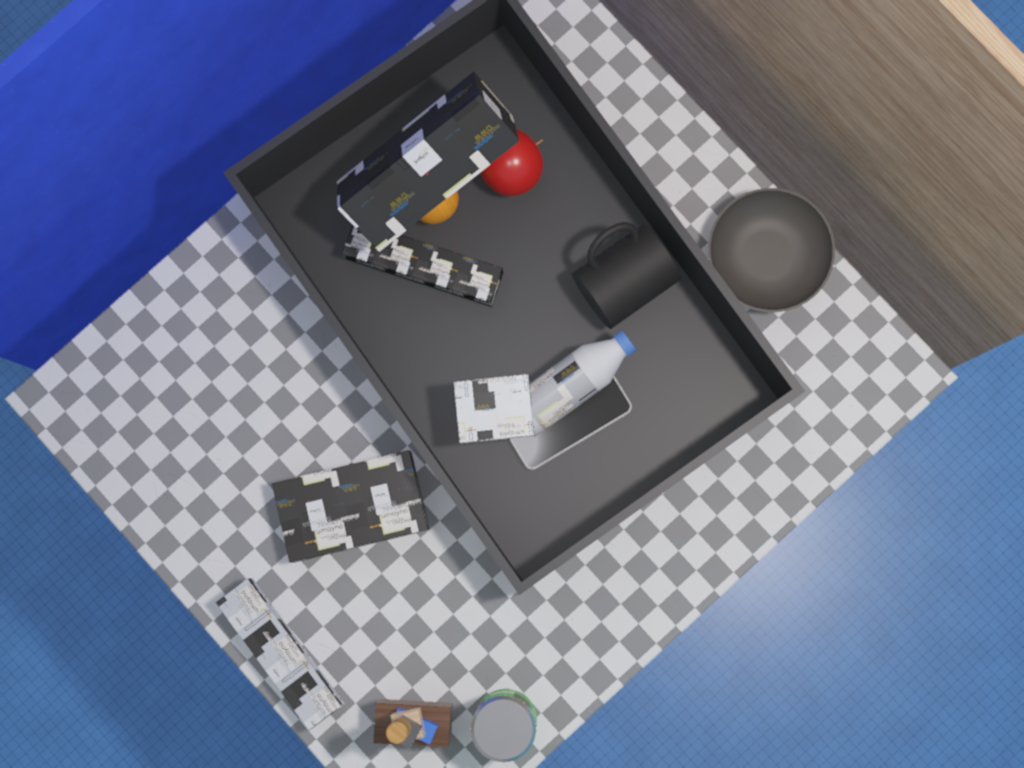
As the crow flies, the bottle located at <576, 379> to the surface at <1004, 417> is 103 centimeters.
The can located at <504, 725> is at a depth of 178 centimeters.
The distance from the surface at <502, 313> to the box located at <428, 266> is 11 centimeters.
